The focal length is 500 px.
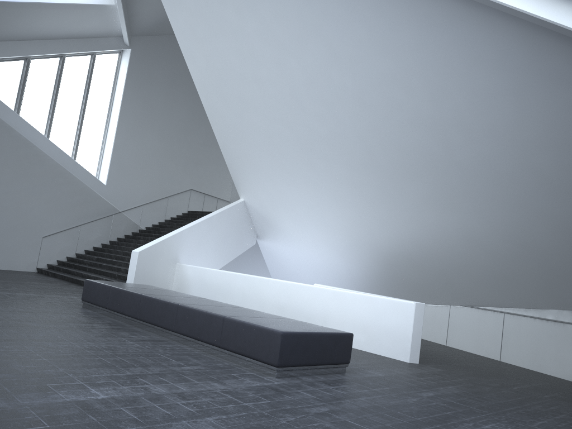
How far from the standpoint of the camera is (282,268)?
67.5 feet

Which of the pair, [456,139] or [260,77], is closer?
[456,139]

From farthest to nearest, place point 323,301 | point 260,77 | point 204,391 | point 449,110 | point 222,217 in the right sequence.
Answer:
1. point 222,217
2. point 260,77
3. point 323,301
4. point 449,110
5. point 204,391

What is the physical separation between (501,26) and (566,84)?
1.21 metres

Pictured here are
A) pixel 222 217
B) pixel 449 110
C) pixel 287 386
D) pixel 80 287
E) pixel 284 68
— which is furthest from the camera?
pixel 222 217

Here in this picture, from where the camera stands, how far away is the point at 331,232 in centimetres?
1513

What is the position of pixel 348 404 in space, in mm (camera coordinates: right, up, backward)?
(666, -2033, -5295)

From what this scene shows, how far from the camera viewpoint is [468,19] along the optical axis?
7.34 m

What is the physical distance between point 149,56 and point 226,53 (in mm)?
10459

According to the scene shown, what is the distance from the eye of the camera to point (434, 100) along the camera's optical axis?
8.83m

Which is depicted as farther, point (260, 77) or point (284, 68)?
point (260, 77)

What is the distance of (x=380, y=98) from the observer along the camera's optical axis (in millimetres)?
9765

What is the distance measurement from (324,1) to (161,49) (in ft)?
49.3

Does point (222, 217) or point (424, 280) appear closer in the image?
point (424, 280)

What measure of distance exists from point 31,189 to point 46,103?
3.33 m

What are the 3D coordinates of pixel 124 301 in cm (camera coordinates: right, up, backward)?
(-290, -156, -889)

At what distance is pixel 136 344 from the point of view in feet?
22.7

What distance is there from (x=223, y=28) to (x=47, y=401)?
10.1m

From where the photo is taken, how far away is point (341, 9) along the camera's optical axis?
8.98 meters

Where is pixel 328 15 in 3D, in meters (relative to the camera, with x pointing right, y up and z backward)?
(0.79, 3.74, -9.32)

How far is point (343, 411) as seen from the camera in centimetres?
498

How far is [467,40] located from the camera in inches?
299

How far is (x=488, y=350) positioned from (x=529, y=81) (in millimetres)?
6802
